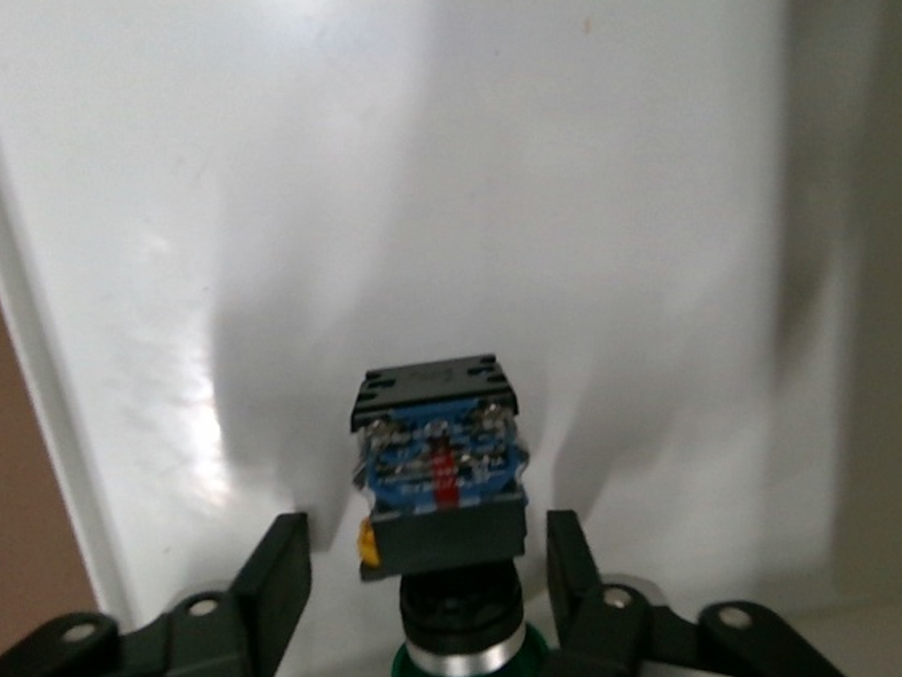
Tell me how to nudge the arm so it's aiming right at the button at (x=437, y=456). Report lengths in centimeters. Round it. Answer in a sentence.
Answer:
In the wrist camera view, aligning the jaws with the button at (x=437, y=456) takes a move of 0cm to the right and 3cm up.
